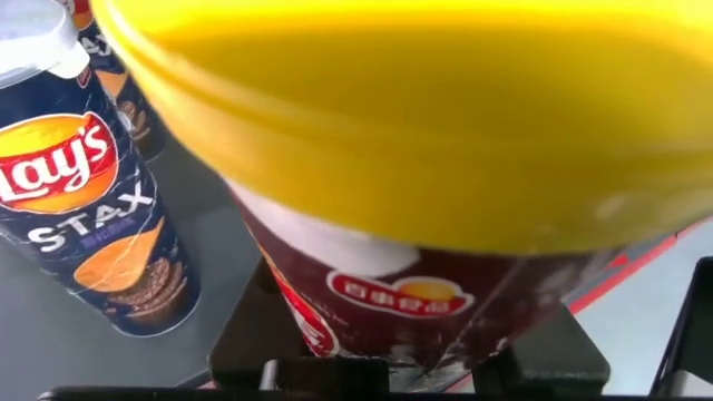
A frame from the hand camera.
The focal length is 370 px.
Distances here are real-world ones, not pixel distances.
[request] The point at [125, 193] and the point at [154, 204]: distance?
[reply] approximately 2.3 centimetres
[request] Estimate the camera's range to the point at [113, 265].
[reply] approximately 18.8 centimetres
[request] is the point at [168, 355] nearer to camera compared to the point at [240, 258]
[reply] yes
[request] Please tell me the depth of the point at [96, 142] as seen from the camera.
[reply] approximately 15.2 centimetres
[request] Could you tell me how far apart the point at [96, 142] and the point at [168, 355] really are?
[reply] approximately 15.3 centimetres
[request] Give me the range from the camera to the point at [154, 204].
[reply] approximately 19.6 centimetres
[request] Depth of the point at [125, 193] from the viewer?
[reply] approximately 17.3 centimetres
